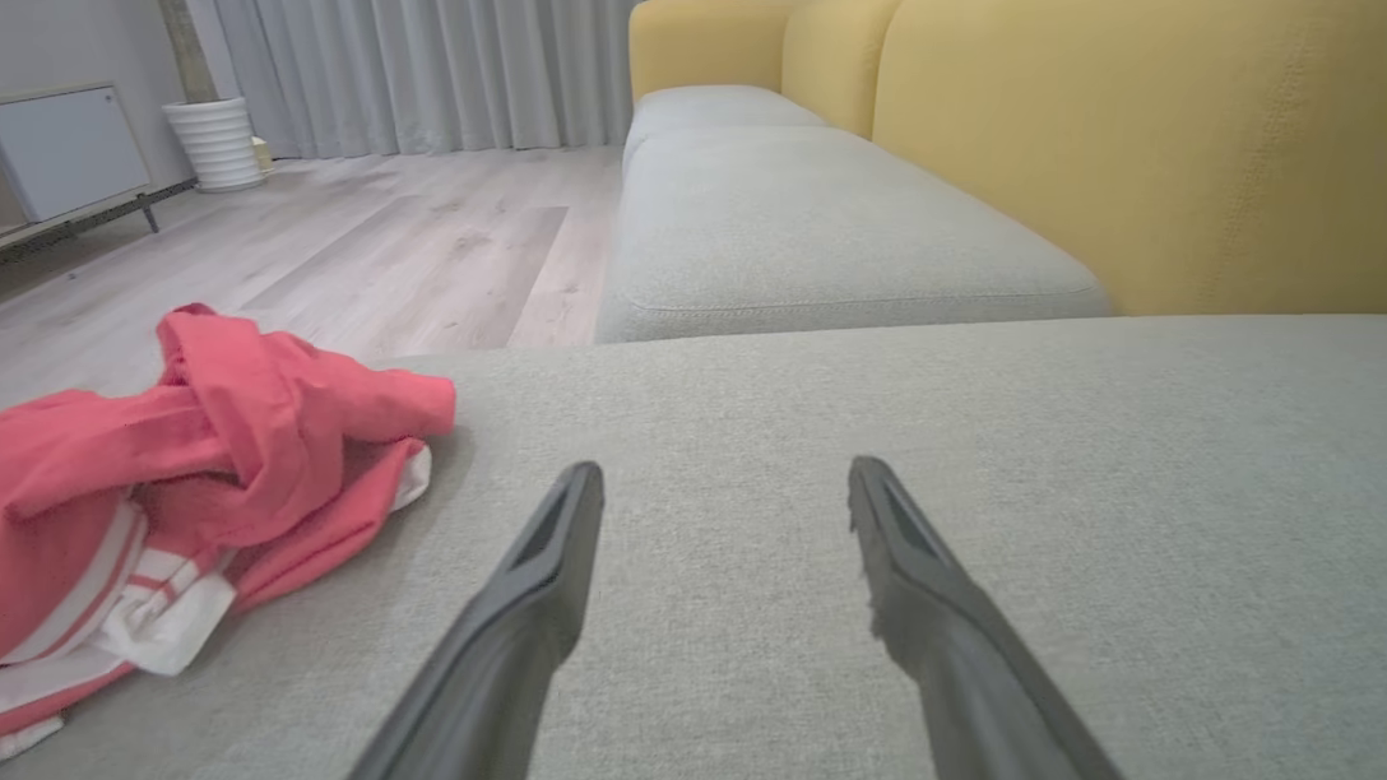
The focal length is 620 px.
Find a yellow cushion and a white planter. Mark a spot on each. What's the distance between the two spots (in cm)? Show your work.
Yellow cushion: pixel (1228, 106), depth: about 57.3 cm
White planter: pixel (208, 125), depth: about 263.8 cm
Gap across the image: about 293.2 cm
Depth gap = 263.8 - 57.3 = 206.5 cm
Total distance = sqrt(gap across the image^2 + depth gap^2) = sqrt(293.2^2 + 206.5^2) = 358.6 cm
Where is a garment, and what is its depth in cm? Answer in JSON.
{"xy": [135, 514], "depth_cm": 22.3}
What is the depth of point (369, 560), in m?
0.273
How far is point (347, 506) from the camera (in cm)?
26.2
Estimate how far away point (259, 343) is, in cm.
24.5
